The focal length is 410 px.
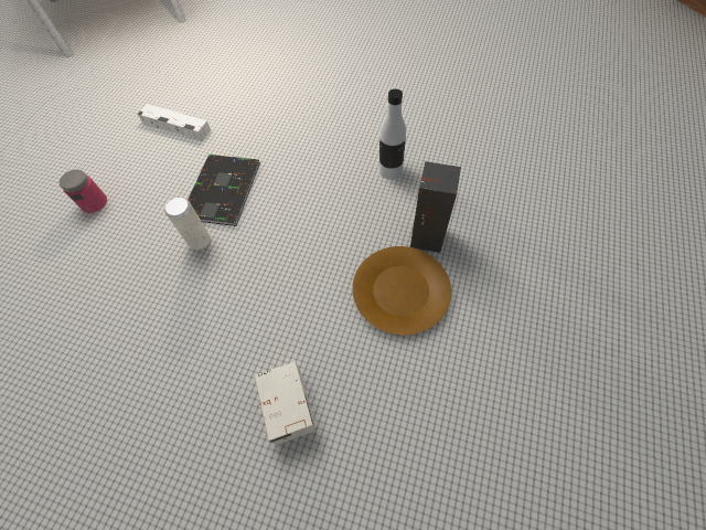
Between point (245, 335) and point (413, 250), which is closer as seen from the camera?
point (245, 335)

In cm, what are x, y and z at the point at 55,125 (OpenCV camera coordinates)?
(-85.6, -40.2, 119.1)

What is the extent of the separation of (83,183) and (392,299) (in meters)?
0.758

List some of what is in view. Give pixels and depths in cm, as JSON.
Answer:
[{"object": "bottle", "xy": [393, 138], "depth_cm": 92.5}, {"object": "box", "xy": [285, 403], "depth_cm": 72.2}, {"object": "can", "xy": [188, 223], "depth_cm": 87.3}, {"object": "jar", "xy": [83, 191], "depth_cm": 96.4}]

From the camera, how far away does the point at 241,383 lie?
2.637 feet

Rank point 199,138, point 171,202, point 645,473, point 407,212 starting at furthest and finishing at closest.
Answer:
1. point 199,138
2. point 407,212
3. point 171,202
4. point 645,473

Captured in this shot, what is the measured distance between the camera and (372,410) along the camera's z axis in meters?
0.770

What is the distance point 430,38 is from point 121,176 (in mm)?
1019

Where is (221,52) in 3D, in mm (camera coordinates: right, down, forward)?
(-425, -685, 1333)

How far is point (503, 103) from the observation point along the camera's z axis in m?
1.166

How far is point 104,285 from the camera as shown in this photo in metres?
0.923

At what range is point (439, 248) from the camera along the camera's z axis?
919 mm

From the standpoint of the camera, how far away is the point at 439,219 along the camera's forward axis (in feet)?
2.717

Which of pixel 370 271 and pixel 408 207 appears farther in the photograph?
pixel 408 207

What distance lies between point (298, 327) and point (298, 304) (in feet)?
0.172

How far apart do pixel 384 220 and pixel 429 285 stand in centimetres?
19.9

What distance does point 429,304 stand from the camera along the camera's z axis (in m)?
0.864

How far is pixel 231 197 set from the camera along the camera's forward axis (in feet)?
3.344
